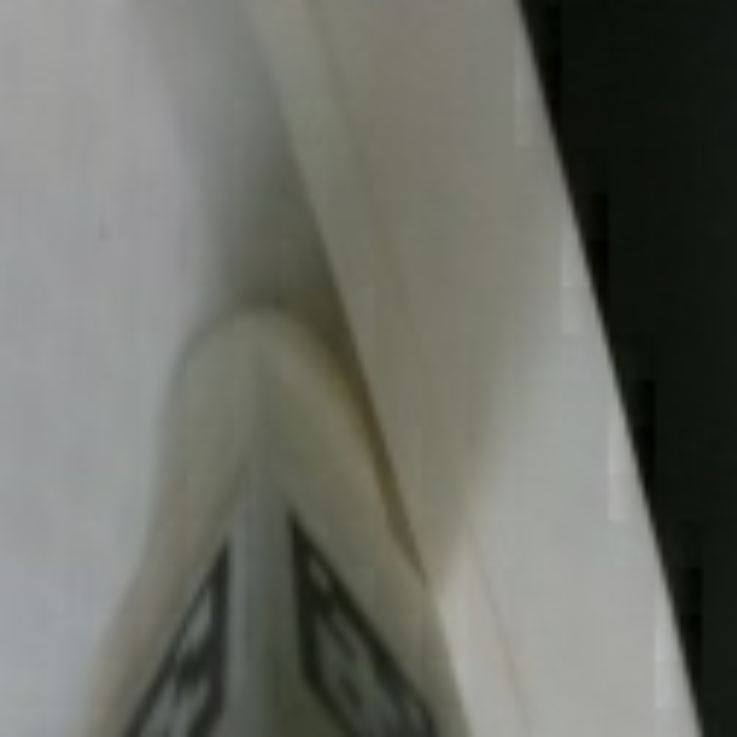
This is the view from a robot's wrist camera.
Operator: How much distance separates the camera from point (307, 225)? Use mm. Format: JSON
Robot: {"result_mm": 130}
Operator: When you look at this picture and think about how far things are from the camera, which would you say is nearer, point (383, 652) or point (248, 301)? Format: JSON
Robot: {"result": "point (383, 652)"}
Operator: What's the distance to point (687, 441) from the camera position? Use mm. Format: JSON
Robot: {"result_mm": 148}
